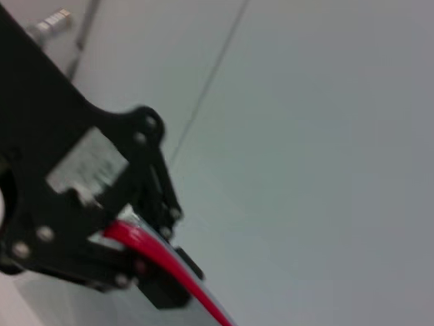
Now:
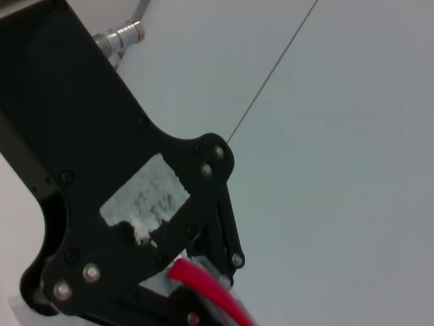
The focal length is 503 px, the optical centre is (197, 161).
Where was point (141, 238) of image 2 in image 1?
[86, 200]
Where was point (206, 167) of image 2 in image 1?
[139, 135]
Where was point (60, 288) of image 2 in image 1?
[18, 248]
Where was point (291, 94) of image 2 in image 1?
[242, 70]
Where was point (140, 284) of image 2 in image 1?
[90, 240]
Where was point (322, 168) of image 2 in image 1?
[277, 136]
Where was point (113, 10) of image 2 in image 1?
[67, 3]
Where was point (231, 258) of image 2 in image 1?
[170, 212]
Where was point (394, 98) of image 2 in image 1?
[334, 64]
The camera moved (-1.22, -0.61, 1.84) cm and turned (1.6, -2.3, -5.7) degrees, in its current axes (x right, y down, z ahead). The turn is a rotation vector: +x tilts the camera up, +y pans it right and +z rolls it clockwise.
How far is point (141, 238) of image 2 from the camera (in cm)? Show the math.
In image 1: (86, 200)
Lens distortion: small
With the camera's turn undone = (86, 200) rotated by (-1.6, 2.3, 5.7) degrees = (103, 204)
Parallax in x = 103 - 141 = -38 px
Pixels from centre = 103 - 197 = -94 px
Depth = (focal length * move right - pixels from centre * move ahead) / parallax = (503 * (-1.22) - (-94) * 1.84) / (-38) = (-613.66 - (-172.96)) / (-38) = -440.7 / (-38) = 11.6 cm
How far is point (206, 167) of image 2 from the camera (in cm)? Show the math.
In image 1: (139, 135)
Lens distortion: small
With the camera's turn undone = (139, 135) rotated by (-1.6, 2.3, 5.7) degrees = (162, 145)
Parallax in x = 162 - 206 = -44 px
Pixels from centre = 162 - 197 = -35 px
Depth = (focal length * move right - pixels from centre * move ahead) / parallax = (503 * (-1.22) - (-35) * 1.84) / (-44) = (-613.66 - (-64.4)) / (-44) = -549.26 / (-44) = 12.5 cm
